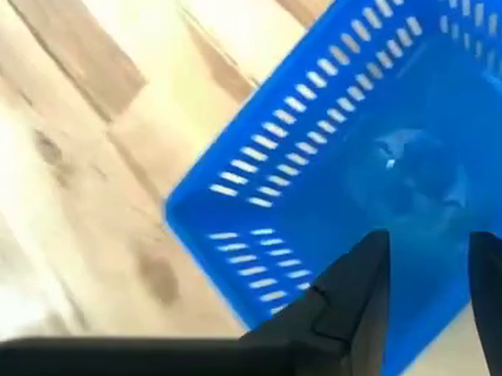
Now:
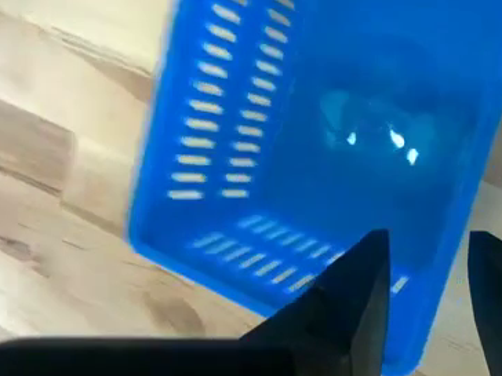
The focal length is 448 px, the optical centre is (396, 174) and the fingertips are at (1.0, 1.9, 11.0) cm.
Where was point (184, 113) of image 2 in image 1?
[255, 128]
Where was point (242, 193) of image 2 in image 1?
[266, 204]
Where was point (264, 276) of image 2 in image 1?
[257, 289]
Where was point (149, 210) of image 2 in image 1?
[191, 192]
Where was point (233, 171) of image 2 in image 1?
[269, 185]
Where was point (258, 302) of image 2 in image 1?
[247, 311]
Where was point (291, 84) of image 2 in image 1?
[345, 137]
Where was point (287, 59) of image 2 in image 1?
[353, 117]
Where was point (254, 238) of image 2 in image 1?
[260, 249]
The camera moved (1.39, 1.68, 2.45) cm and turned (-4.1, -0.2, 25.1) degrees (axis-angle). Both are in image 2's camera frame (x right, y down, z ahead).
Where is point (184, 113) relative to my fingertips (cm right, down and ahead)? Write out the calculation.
Match in image 1: (255, 128)
Lens distortion: small
Without the rotation = (255, 128) rotated by (4.1, 0.2, -25.1) degrees = (243, 161)
Parallax in x = 243 − 184 = 59 px
Pixels from centre = 243 − 396 = -153 px
Depth = (focal length × move right − pixels from centre × move ahead) / parallax = (448 × 1.39 − (-153) × 2.45) / 59 = (622.72 − (-374.85)) / 59 = 997.57 / 59 = 16.9 cm
Right of the camera = (x − centre x) × depth / focal length = (184 − 396) × 16.9 / 448 = -8.0 cm
Down from the camera = (y − centre y) × depth / focal length = (113 − 174) × 16.9 / 448 = -2.3 cm
From the fingertips = (right, down, depth) − fingertips = (-8.0, -2.3, 16.9) − (1.0, 1.9, 11.0) = (-9.0, -4.2, 5.9) cm
Between the fingers? no
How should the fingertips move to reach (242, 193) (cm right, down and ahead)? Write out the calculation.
Match in image 1: (266, 204)
Lens distortion: small
Without the rotation = (266, 204) rotated by (4.1, 0.2, -25.1) degrees = (286, 224)
Parallax in x = 286 − 242 = 44 px
Pixels from centre = 286 − 396 = -110 px
Depth = (focal length × move right − pixels from centre × move ahead) / parallax = (448 × 1.39 − (-110) × 2.45) / 44 = (622.72 − (-269.5)) / 44 = 892.22 / 44 = 20.3 cm
Right of the camera = (x − centre x) × depth / focal length = (242 − 396) × 20.3 / 448 = -7.0 cm
Down from the camera = (y − centre y) × depth / focal length = (193 − 174) × 20.3 / 448 = 0.9 cm
From the fingertips = (right, down, depth) − fingertips = (-7.0, 0.9, 20.3) − (1.0, 1.9, 11.0) = (-8.0, -1.0, 9.3) cm
Between the fingers? no
